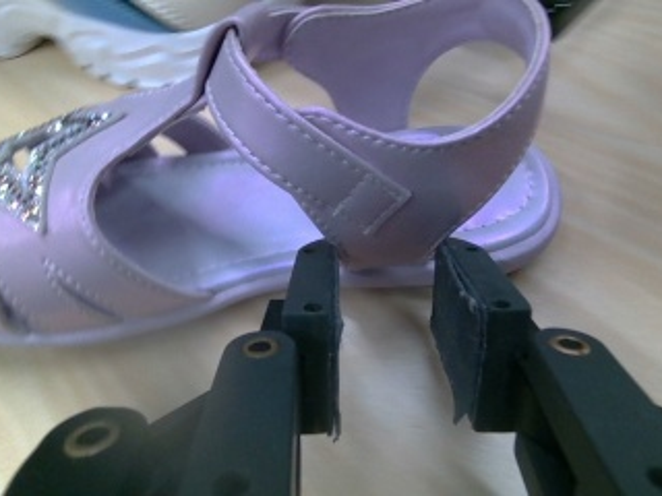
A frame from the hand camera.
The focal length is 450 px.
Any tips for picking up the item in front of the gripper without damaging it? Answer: Pinch it gently by a plain part of the strap or sole and stay off the glittery trim.
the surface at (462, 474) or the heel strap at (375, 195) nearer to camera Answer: The heel strap at (375, 195), by the look of it.
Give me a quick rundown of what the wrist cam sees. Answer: A light purple sandal with sparkly decoration sits on a pale wood-grain surface, right in front of two black gripper fingers. Part of another shoe with a white sole shows behind it at the top left.
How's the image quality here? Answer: Slightly soft and hazy, but readable
